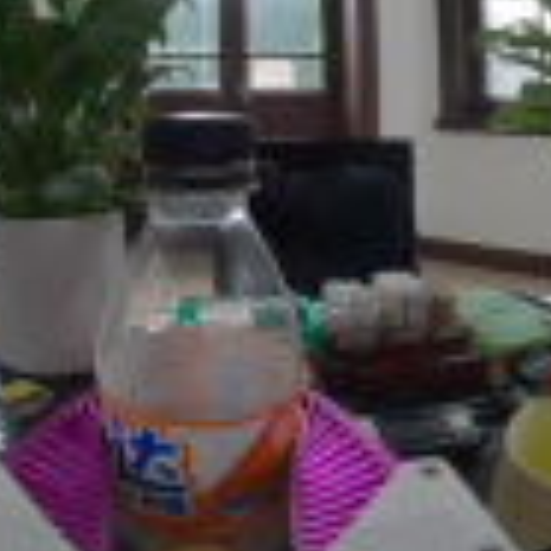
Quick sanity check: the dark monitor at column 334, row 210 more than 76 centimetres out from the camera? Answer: yes
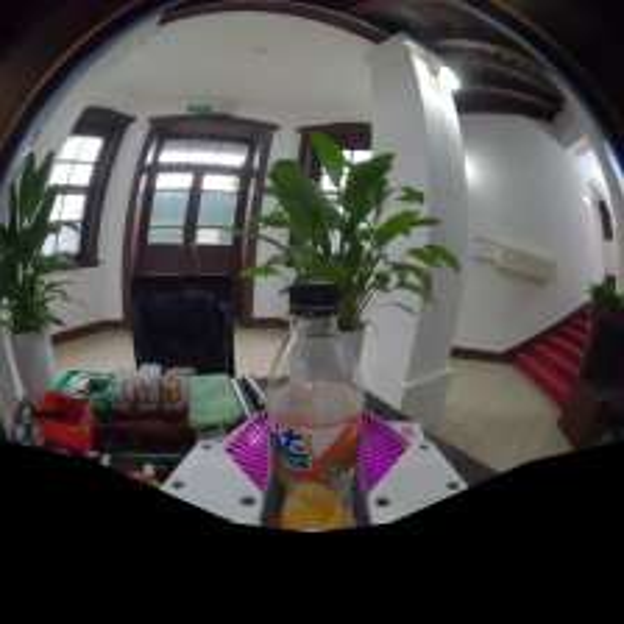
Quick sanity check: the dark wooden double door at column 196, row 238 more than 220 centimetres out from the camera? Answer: yes
